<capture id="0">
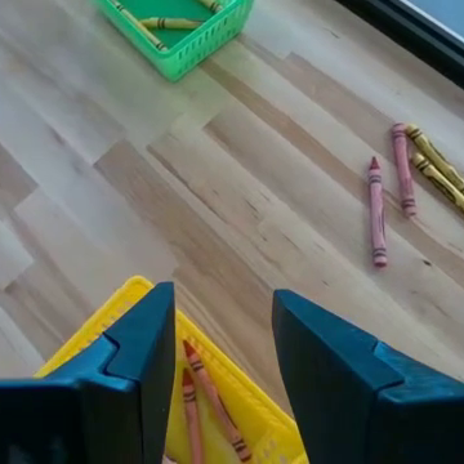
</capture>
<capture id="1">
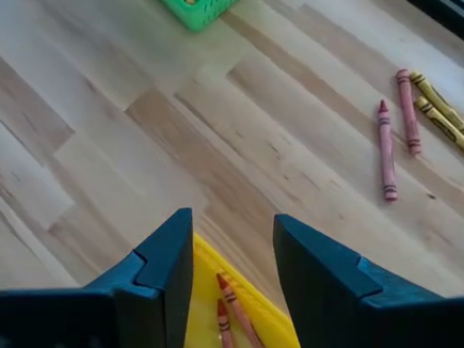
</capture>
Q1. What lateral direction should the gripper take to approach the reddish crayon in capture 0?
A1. right

